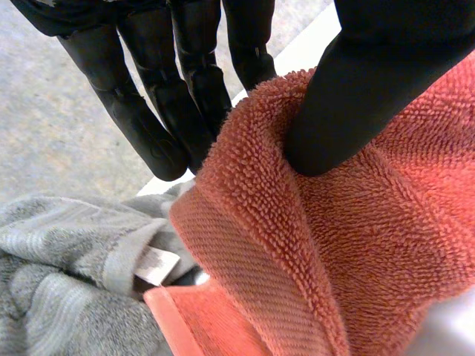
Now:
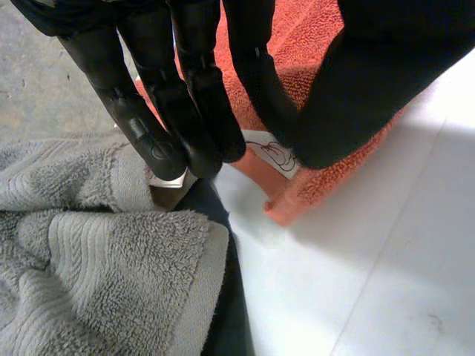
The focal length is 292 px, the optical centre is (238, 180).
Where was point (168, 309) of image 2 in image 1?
out of view
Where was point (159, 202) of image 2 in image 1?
[136, 290]
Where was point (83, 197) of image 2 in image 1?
[78, 265]
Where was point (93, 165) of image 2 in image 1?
[98, 243]
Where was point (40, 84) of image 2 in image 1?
[93, 143]
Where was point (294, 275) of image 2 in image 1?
out of view
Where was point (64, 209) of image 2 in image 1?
[59, 270]
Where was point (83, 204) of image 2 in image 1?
[76, 270]
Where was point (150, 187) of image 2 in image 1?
[134, 276]
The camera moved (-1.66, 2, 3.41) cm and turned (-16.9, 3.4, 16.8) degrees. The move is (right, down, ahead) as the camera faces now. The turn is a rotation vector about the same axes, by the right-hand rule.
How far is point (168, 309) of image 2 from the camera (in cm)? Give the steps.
In image 1: out of view, so can't triangulate
Depth by eye ≈ 15.0 cm
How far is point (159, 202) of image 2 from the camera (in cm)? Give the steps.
In image 1: (136, 290)
Lens distortion: small
Corrected for the turn = (136, 290) rotated by (16.9, -3.4, -16.8) degrees = (147, 227)
Parallax in y = 227 - 202 = 25 px
Pixels from centre = 227 - 180 = 47 px
Depth = (focal length × move down - pixels from centre × move ahead) / parallax = (292 × 2 - 47 × 3.41) / 25 = (584 - 160.27) / 25 = 423.73 / 25 = 16.9 cm
